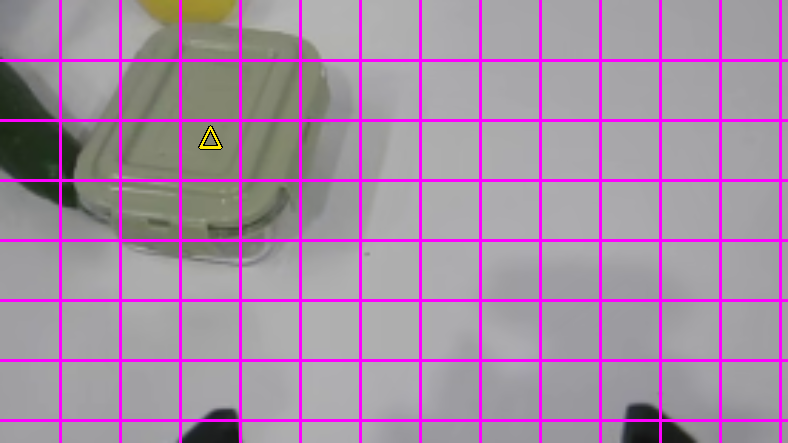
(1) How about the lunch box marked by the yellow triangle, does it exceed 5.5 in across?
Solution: Nope.
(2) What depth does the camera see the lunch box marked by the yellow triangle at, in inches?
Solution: 14.9 in.
